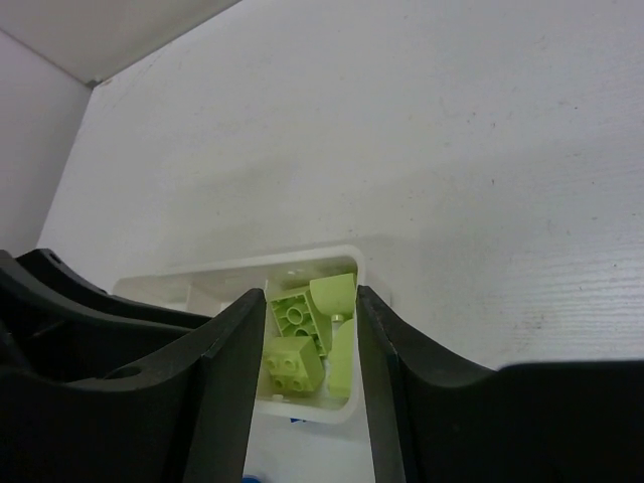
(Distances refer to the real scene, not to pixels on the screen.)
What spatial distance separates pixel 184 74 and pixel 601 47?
1.678 feet

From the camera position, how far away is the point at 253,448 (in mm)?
300

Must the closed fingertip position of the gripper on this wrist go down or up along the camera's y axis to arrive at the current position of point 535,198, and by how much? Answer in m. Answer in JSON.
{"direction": "up", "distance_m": 0.048}

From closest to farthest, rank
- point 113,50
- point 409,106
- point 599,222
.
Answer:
point 599,222, point 409,106, point 113,50

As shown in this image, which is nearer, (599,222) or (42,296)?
(42,296)

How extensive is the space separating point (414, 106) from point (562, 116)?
4.35 inches

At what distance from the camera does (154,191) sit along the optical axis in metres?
0.507

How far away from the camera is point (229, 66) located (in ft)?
1.661

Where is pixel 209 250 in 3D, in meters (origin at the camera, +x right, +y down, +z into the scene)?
(-0.117, 0.006, 0.406)

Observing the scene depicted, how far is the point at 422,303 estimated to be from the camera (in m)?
0.265

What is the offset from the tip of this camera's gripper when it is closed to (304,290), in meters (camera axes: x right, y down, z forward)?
(-0.008, 0.012, 0.120)

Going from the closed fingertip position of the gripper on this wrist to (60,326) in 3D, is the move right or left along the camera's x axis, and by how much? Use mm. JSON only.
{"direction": "left", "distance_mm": 102}

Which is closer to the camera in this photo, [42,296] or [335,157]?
[42,296]

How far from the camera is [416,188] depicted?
29.7 cm

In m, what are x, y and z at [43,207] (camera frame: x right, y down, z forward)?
(-0.533, -0.070, 0.748)

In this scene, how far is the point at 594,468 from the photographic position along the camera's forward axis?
0.095 ft

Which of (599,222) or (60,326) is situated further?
(599,222)

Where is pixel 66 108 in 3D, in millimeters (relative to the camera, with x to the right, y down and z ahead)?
(-521, -276, 797)

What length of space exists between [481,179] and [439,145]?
1.81 inches

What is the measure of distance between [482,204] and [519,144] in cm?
4.8

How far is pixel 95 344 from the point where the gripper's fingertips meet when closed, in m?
0.096

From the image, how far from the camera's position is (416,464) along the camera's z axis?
62 millimetres

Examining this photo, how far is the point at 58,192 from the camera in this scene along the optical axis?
692 mm

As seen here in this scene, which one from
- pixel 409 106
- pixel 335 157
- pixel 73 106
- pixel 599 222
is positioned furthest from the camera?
pixel 73 106

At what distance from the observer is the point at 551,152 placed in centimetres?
25.1

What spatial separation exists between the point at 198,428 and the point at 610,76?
0.988 feet

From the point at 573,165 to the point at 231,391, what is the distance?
24.3cm
